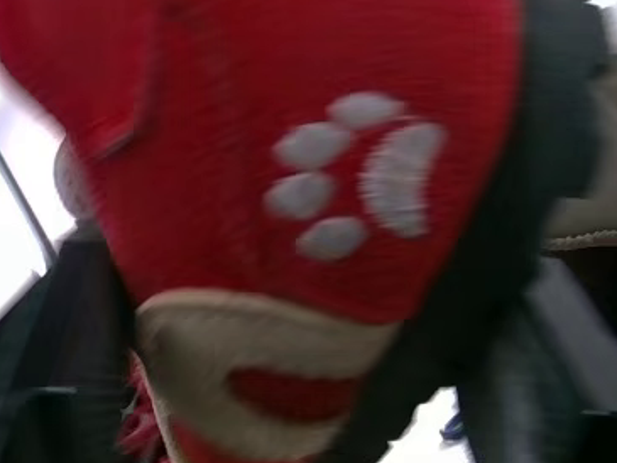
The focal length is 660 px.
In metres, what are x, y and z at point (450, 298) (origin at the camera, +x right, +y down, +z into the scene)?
(0.016, 0.007, 0.075)

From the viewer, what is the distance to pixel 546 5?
0.067 metres

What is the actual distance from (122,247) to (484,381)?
4.5 centimetres

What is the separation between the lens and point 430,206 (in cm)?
6.9

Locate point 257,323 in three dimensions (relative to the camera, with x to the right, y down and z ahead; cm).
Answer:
(-0.6, 1.0, 7.5)

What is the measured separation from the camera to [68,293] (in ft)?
0.238

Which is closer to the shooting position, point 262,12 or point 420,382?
point 262,12

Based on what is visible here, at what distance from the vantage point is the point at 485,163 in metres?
0.068

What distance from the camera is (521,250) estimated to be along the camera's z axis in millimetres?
74

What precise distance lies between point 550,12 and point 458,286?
0.098 ft

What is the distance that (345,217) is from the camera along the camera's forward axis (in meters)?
0.069

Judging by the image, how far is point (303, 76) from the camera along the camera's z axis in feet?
0.214

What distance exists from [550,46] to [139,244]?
4.8 centimetres

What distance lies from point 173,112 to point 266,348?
3.0cm

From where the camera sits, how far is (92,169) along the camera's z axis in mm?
70

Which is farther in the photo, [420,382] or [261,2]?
[420,382]

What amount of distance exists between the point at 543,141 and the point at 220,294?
3.8cm

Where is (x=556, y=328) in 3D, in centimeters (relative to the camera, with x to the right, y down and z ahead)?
(2.7, 1.0, 7.4)

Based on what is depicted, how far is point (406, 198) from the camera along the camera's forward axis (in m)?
0.068
